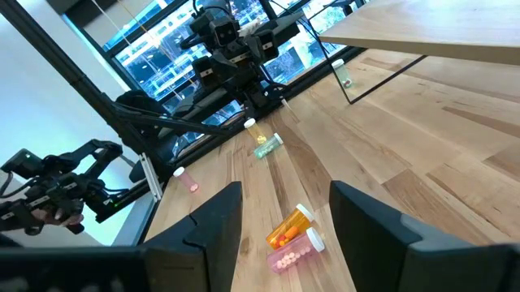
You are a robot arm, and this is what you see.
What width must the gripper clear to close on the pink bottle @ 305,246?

Just about 24 mm.

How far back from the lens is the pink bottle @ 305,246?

Estimated at 303 mm.

